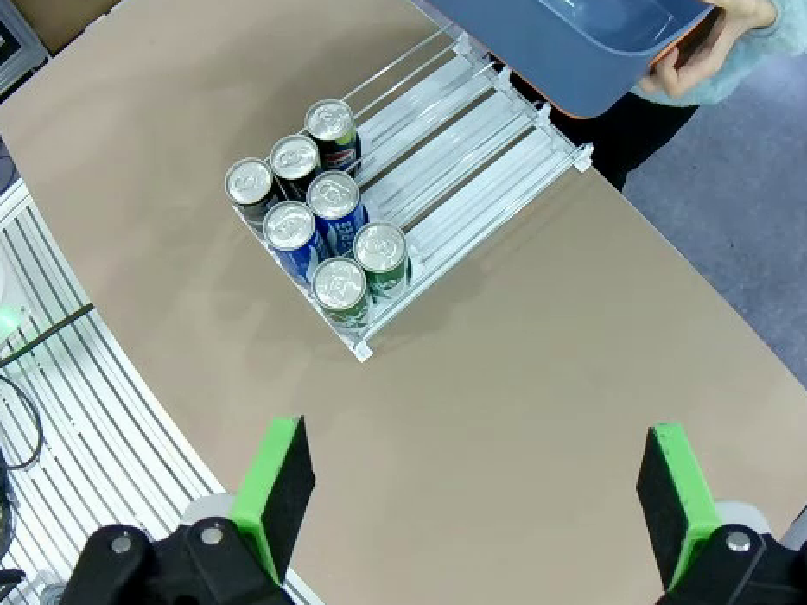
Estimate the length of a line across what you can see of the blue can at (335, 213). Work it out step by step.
Physical size ~ 4.5 cm
Edge pixels: (317, 221), (360, 203)
Size in the image = sqrt((360 - 317)**2 + (221 - 203)**2) = 47 px
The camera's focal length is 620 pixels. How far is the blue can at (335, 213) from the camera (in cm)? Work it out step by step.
Distance = focal length * physical size / size in the image = 620 * 4.5 / 47 = 59.4 cm
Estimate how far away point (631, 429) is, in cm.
68.8
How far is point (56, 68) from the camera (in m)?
0.781
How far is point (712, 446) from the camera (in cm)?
68.7
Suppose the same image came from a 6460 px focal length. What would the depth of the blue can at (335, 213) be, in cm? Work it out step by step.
Distance = focal length * physical size / size in the image = 6460 * 4.5 / 47 = 618.5 cm
